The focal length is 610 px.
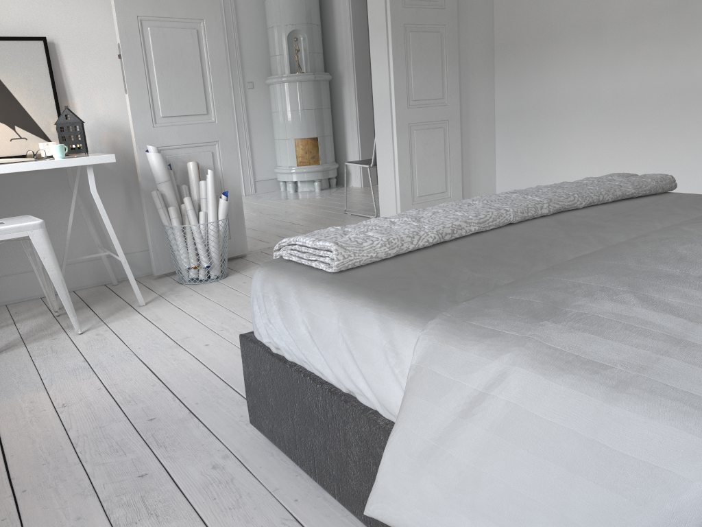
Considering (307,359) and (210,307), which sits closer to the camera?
(307,359)

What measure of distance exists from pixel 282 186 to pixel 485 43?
3.23m

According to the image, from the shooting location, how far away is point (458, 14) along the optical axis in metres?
4.84

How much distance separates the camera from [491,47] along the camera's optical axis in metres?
5.10

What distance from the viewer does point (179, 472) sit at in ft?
5.30

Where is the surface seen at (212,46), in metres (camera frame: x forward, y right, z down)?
(3.70, -0.84, -1.31)

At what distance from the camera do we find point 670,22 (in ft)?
12.8

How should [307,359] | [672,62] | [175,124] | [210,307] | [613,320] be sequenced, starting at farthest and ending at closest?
1. [672,62]
2. [175,124]
3. [210,307]
4. [307,359]
5. [613,320]

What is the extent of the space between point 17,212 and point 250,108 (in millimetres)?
4220

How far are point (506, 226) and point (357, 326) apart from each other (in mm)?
657

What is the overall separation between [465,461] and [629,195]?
142cm

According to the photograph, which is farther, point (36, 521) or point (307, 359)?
point (36, 521)

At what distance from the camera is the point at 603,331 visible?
89 centimetres

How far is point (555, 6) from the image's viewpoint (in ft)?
15.0

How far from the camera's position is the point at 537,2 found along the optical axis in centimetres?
468

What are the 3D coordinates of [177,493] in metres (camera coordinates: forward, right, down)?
(1.52, -0.43, 0.58)

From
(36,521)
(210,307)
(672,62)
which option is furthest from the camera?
(672,62)

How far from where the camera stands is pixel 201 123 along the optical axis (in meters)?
3.72

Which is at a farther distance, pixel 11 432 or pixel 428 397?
pixel 11 432

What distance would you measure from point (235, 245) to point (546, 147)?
2.61 meters

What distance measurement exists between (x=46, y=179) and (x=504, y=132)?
3569 millimetres

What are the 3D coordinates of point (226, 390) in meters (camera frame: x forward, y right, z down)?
(2.09, -0.43, 0.44)

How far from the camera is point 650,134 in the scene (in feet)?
13.6
